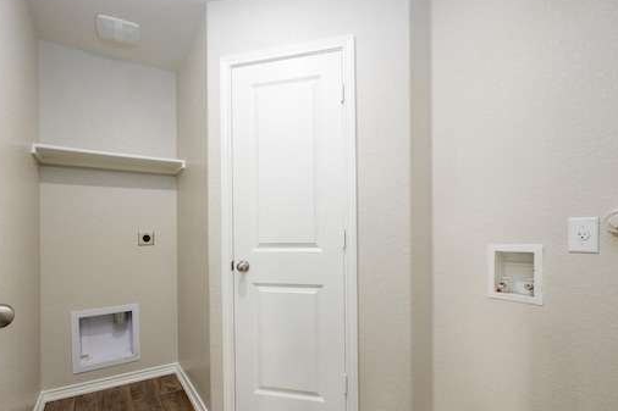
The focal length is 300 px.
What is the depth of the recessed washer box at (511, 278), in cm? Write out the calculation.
Edge pixels: (515, 244), (515, 301)
True span ≈ 23.7 cm
Apparent span = 301 − 244 = 57 px
Distance = focal length × true span / apparent span = 300 × 23.7 / 57 = 124.7 cm
